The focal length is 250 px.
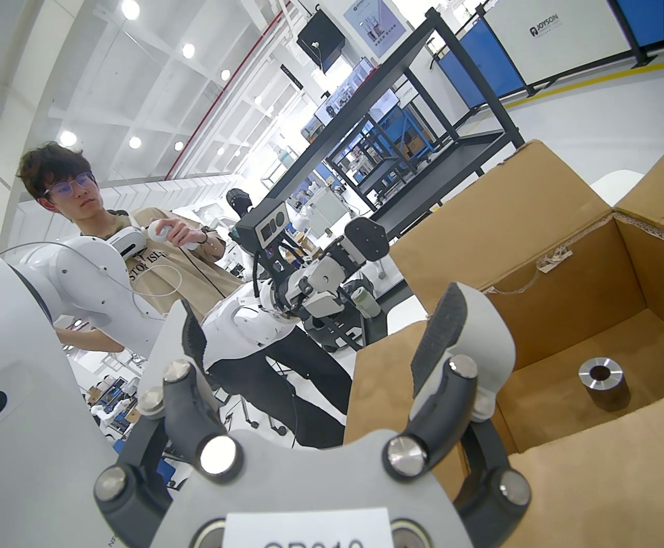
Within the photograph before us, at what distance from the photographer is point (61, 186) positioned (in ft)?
2.484

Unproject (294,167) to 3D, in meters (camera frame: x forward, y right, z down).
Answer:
(0.708, -0.078, -0.306)

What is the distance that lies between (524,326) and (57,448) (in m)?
0.549

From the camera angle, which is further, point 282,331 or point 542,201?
point 282,331

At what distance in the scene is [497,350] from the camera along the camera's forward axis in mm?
77

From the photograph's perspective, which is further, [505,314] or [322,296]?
[505,314]

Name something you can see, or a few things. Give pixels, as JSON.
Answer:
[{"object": "short metal cylinder", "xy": [602, 383]}]

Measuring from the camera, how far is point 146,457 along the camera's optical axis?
0.225 feet

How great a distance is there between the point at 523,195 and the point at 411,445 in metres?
0.344

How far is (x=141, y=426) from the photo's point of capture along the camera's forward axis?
7.3cm

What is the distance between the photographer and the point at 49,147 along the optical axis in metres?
0.733

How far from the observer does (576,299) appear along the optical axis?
0.286 metres

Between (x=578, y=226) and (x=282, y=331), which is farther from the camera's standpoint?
(x=282, y=331)

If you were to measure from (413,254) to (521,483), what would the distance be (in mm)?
319

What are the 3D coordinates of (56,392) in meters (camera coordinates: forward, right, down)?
(0.256, -0.286, 0.125)

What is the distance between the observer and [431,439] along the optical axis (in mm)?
62

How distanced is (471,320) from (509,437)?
1.096 ft

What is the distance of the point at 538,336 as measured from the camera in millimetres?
317
